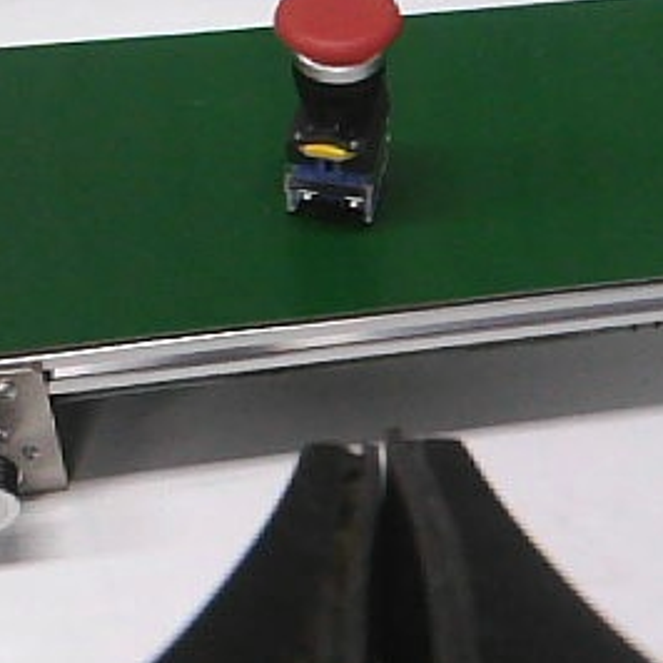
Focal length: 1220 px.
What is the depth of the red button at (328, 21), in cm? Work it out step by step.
Actual size ≈ 3.7 cm
Opposite edges: (275, 21), (402, 21)
Apparent size = 402 − 275 = 127 px
Depth = focal length × actual size ÷ apparent size = 1220 × 3.7 ÷ 127 = 35.5 cm
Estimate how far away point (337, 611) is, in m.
0.085
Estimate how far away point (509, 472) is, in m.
0.421
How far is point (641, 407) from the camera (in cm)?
44.0
